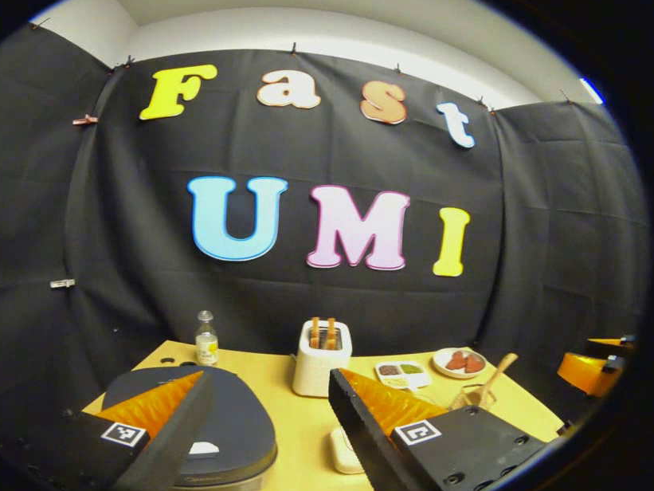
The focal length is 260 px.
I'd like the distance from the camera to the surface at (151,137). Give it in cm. Maybe 70.8 centimetres.
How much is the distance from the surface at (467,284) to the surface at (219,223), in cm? Straight line: 101.0 centimetres.
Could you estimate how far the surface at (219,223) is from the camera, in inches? Close to 30.5 inches.
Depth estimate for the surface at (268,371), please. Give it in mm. Close to 650 millimetres.
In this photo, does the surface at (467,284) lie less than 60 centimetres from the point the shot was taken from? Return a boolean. False
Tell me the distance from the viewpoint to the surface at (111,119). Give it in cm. Estimated at 64.4 centimetres.
